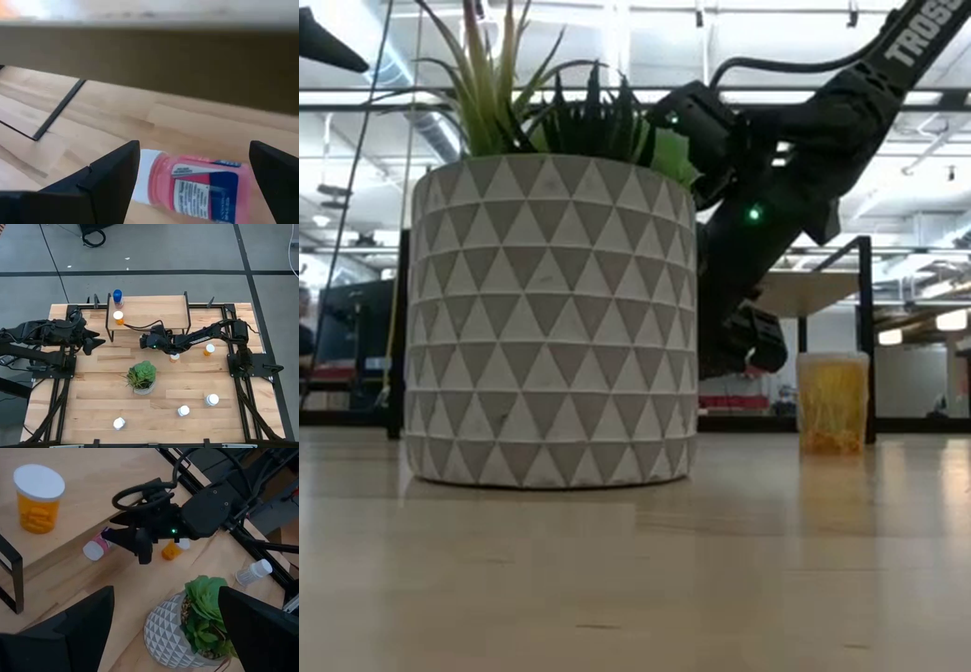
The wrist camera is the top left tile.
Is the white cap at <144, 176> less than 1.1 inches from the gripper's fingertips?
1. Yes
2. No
2
